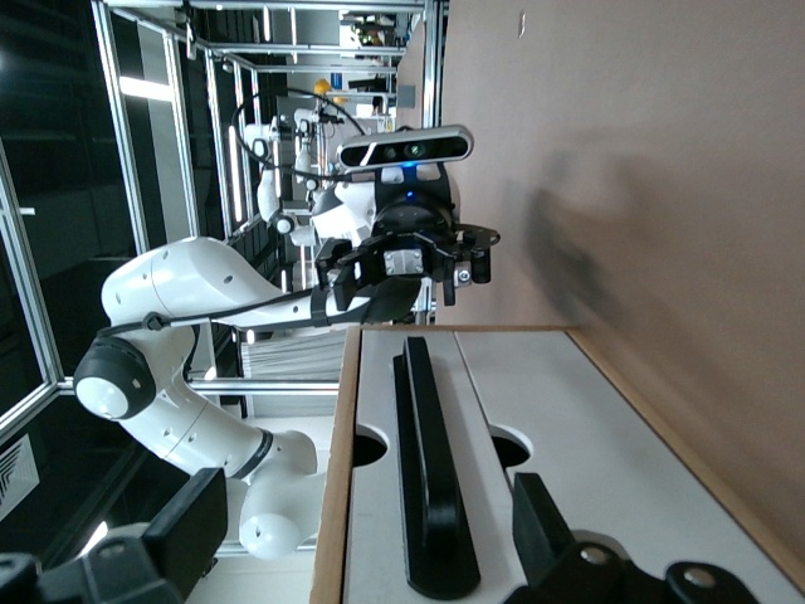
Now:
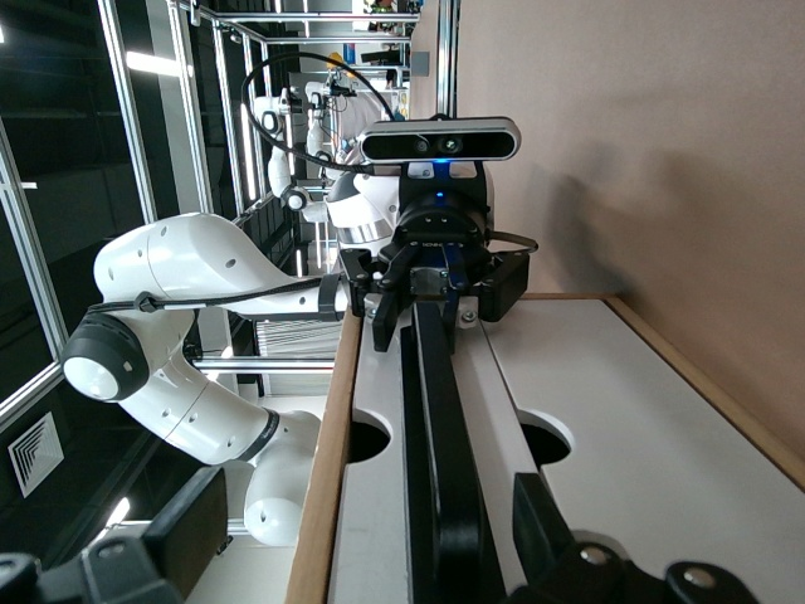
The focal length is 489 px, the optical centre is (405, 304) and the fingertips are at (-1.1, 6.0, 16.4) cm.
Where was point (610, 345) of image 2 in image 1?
[566, 369]
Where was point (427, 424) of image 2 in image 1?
[417, 435]
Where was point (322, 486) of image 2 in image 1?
[336, 482]
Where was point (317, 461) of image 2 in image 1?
[331, 461]
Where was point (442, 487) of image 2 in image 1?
[429, 479]
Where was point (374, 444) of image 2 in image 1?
[373, 453]
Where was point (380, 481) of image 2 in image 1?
[381, 480]
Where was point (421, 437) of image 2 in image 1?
[413, 445]
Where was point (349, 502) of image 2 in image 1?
[357, 496]
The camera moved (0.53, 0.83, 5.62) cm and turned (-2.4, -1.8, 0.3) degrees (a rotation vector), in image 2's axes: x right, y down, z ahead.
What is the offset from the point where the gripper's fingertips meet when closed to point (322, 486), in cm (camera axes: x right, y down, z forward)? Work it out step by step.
Match in image 1: (336, 482)
Lens distortion: small
With the camera's turn undone = (336, 482) rotated by (2.4, 1.8, -0.3) degrees = (353, 459)
Shift in x = 353 - 322 = 31 px
Pixels from centre = 353 - 405 = -52 px
Depth = (focal length * move right - pixels from centre * move ahead) / shift = (489 * 0.53 - (-52) * 5.62) / 31 = (259.17 - (-292.24)) / 31 = 551.41 / 31 = 17.8 cm
Right of the camera = (x - centre x) * depth / focal length = (322 - 405) * 17.8 / 489 = -3.0 cm
Down from the camera = (y - centre y) * depth / focal length = (486 - 304) * 17.8 / 489 = 6.6 cm
From the fingertips = (right, down, depth) - fingertips = (-3.0, 6.6, 17.8) - (-1.1, 6.0, 16.4) = (-1.9, 0.6, 1.4) cm
Would the fingertips close on that exact spot? maybe
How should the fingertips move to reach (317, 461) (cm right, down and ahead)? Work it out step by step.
Match in image 1: (331, 461)
Lens distortion: small
With the camera's turn undone = (331, 461) rotated by (2.4, 1.8, -0.3) degrees = (348, 438)
Shift in x = 348 - 317 = 31 px
Pixels from centre = 348 - 405 = -57 px
Depth = (focal length * move right - pixels from centre * move ahead) / shift = (489 * 0.53 - (-57) * 5.62) / 31 = (259.17 - (-320.34)) / 31 = 579.51 / 31 = 18.7 cm
Right of the camera = (x - centre x) * depth / focal length = (317 - 405) * 18.7 / 489 = -3.4 cm
Down from the camera = (y - centre y) * depth / focal length = (461 - 304) * 18.7 / 489 = 6.0 cm
From the fingertips = (right, down, depth) - fingertips = (-3.4, 6.0, 18.7) - (-1.1, 6.0, 16.4) = (-2.3, 0.0, 2.3) cm
Would the fingertips close on that exact spot? no
